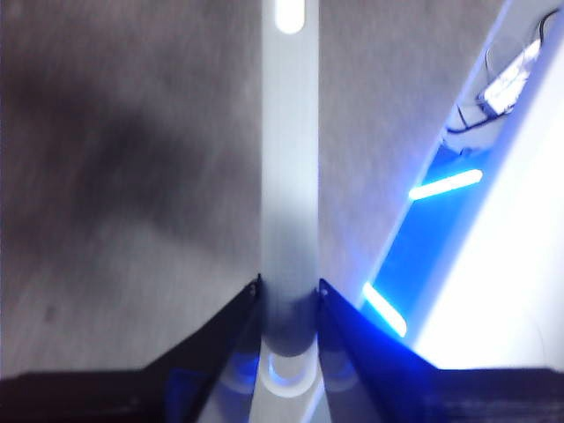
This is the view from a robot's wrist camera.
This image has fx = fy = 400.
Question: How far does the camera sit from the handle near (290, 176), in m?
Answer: About 0.111 meters.

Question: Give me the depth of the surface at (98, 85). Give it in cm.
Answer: It's 21.8 centimeters away.

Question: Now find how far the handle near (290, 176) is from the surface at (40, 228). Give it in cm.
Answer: Straight line: 17.0 centimeters.

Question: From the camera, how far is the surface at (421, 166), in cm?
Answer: Roughly 23.6 centimeters.

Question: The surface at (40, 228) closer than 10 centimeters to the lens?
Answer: nope

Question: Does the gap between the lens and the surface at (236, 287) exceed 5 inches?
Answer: yep

